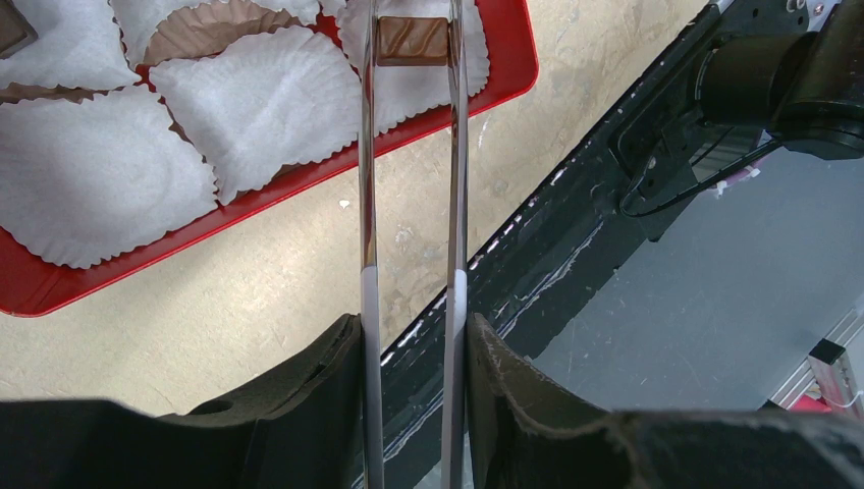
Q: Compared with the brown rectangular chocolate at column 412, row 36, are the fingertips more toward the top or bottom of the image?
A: bottom
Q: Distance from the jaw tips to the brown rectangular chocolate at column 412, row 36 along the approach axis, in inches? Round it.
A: 3
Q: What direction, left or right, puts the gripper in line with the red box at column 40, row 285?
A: left
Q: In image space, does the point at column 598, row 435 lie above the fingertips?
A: no
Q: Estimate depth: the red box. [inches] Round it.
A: 7
